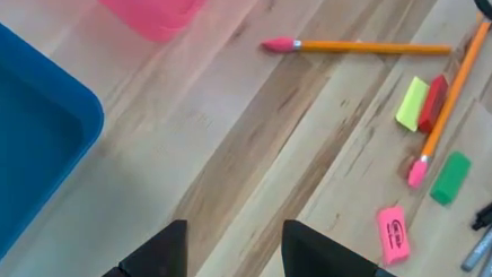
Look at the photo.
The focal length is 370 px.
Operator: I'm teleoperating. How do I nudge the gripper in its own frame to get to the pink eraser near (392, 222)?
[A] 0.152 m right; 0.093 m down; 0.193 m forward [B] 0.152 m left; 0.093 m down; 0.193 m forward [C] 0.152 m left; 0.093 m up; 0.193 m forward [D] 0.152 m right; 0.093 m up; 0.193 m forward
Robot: A
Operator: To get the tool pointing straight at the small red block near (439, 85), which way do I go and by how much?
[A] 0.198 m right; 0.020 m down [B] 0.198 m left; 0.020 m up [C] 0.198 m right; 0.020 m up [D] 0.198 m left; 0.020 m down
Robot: C
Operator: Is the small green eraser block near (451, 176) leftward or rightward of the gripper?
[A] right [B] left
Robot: A
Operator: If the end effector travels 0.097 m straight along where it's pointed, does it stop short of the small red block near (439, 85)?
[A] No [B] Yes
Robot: B
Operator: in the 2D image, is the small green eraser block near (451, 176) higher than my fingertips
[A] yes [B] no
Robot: A
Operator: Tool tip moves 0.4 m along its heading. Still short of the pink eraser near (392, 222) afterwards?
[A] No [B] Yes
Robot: A
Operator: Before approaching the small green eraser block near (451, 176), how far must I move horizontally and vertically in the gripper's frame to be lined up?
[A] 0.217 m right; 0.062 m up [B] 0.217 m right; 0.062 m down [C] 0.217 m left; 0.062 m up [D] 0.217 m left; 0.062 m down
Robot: B
